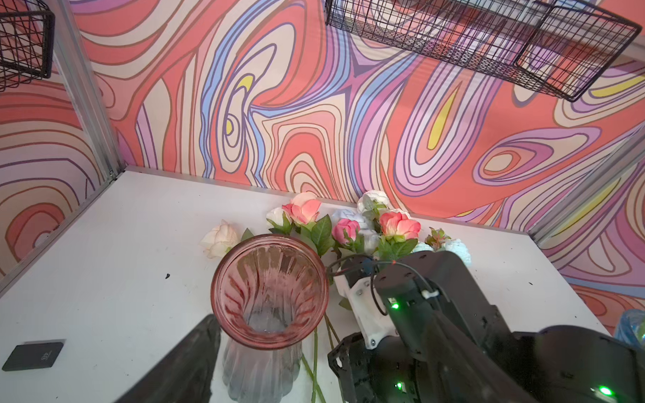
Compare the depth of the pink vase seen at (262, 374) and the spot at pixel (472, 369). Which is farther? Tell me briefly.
The farther one is the pink vase seen at (262, 374).
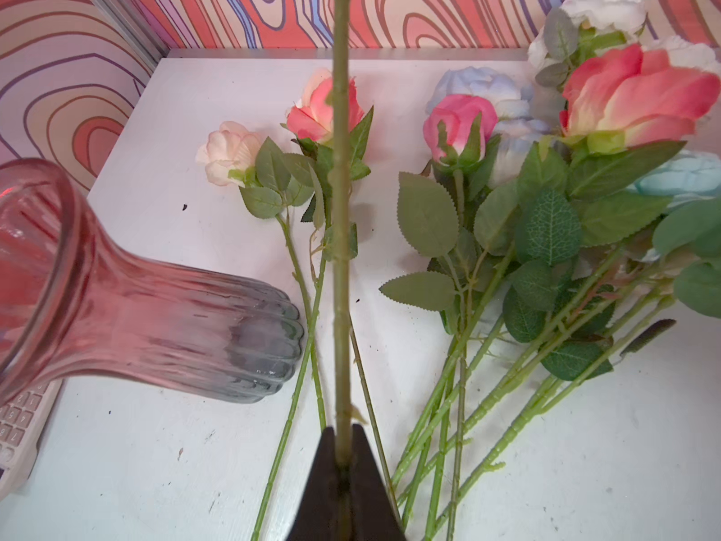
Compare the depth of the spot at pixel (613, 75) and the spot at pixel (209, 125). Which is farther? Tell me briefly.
The farther one is the spot at pixel (209, 125).
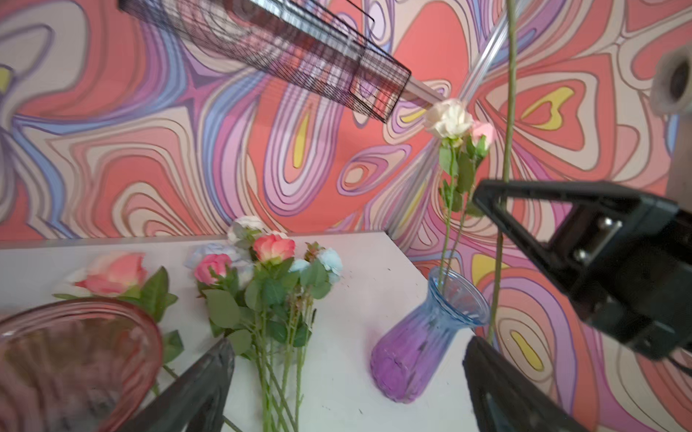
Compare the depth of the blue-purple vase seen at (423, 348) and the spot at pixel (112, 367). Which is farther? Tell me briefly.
The farther one is the blue-purple vase seen at (423, 348).
